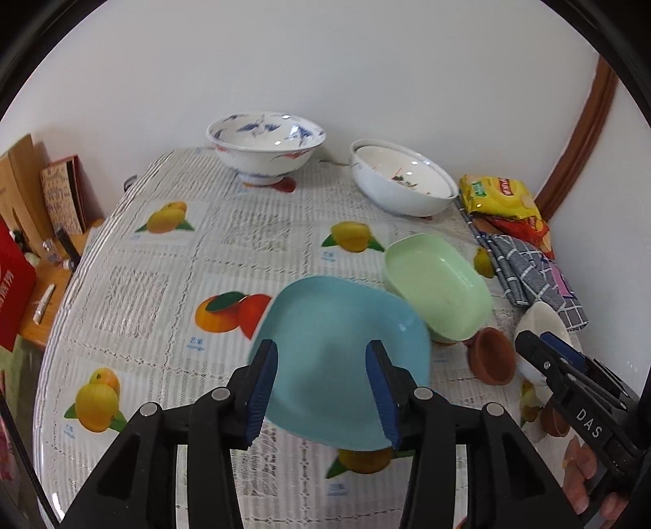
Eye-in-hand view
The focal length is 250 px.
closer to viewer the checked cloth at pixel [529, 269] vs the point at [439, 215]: checked cloth at pixel [529, 269]
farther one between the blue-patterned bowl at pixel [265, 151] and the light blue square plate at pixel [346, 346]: blue-patterned bowl
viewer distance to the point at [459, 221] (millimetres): 434
